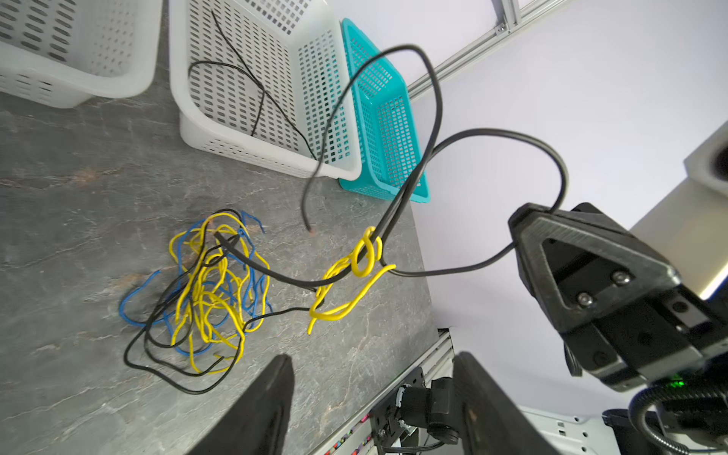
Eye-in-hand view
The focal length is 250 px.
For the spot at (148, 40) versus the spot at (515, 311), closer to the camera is the spot at (148, 40).
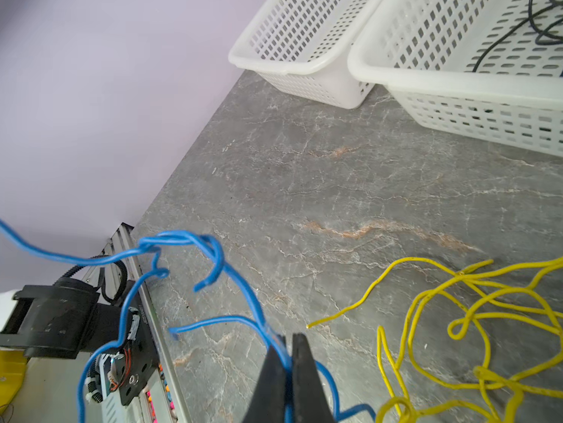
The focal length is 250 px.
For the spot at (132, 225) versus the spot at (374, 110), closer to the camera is the spot at (374, 110).
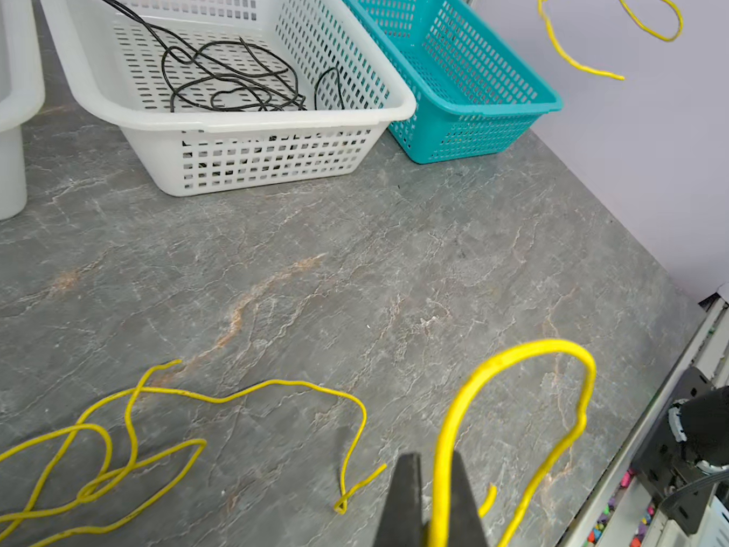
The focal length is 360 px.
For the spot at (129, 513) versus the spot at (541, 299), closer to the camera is the spot at (129, 513).
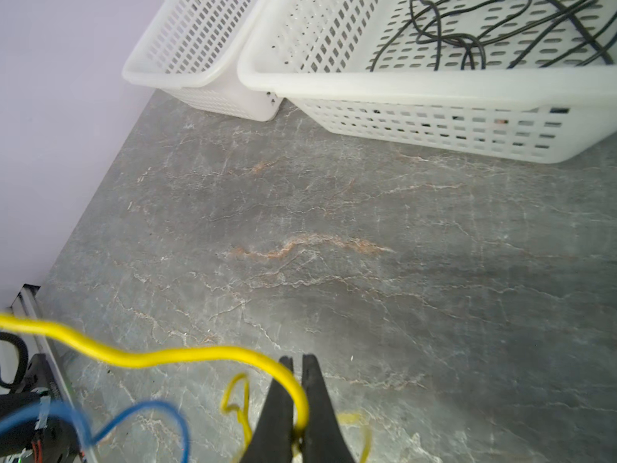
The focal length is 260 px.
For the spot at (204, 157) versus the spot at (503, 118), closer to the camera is the spot at (503, 118).
